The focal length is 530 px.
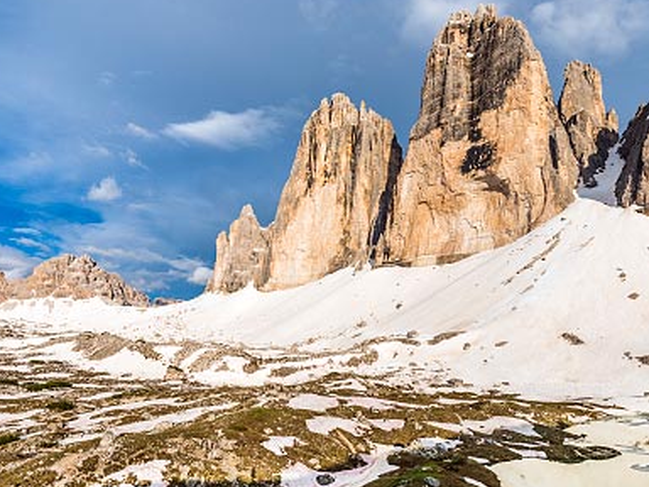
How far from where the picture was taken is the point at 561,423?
249 ft

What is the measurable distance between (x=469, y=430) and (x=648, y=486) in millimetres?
24989

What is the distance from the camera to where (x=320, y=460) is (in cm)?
5405

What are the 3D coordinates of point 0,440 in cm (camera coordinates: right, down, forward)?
(-4072, 2525, 6455)

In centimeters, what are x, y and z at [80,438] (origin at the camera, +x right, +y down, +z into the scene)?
(-2881, 2347, 6059)

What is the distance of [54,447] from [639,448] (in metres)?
66.7

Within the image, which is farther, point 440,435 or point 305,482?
point 440,435

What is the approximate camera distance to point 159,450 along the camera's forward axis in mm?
51959

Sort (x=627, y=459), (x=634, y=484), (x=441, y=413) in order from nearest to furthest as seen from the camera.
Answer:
(x=634, y=484) → (x=627, y=459) → (x=441, y=413)

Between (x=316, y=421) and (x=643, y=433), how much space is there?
42.6 metres

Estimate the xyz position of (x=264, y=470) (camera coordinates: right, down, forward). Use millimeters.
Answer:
(-5888, 22663, 50207)

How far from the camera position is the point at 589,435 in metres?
67.6

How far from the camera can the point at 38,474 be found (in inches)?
1849

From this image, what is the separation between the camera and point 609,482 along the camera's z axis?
152 ft

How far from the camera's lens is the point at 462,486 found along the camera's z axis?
144 ft

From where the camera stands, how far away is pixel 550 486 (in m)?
45.9

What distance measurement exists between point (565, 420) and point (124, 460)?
62601 millimetres

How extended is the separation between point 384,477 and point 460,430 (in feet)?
80.3

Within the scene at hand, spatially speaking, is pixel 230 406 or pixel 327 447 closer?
pixel 327 447

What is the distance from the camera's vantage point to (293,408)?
67124 millimetres

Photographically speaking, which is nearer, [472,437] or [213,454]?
[213,454]

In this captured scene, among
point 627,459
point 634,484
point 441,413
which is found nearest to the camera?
point 634,484

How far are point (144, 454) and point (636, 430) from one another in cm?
6280
